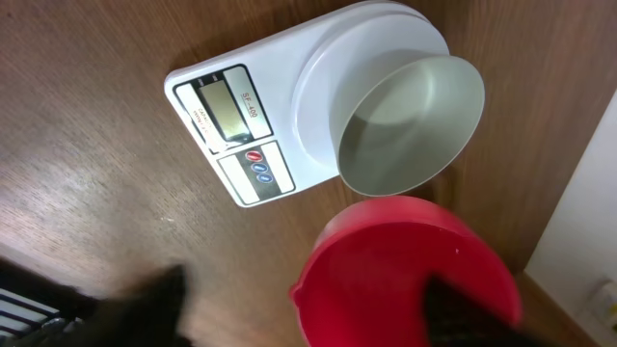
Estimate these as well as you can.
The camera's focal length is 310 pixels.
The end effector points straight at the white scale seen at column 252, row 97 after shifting 0.043 m to the left and 0.019 m up.
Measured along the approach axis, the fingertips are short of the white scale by 0.169 m.
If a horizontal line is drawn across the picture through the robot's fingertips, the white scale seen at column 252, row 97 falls above it.
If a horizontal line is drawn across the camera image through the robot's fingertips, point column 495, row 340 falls below it.
